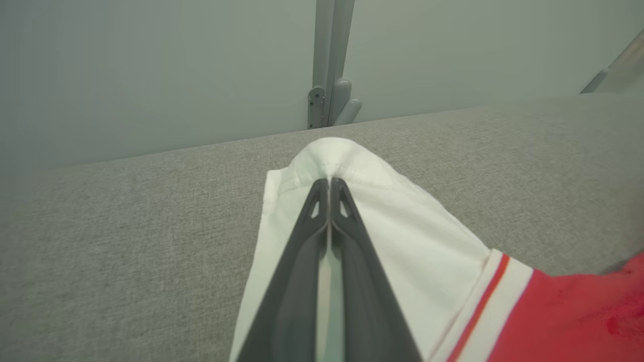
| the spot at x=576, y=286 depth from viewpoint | 14.5 centimetres |
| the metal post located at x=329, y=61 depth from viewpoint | 45.5 centimetres |
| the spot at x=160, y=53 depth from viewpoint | 36.9 centimetres |
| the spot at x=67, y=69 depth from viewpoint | 34.9 centimetres |
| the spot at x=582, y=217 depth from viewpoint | 18.3 centimetres |
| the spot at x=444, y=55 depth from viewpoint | 51.5 centimetres |
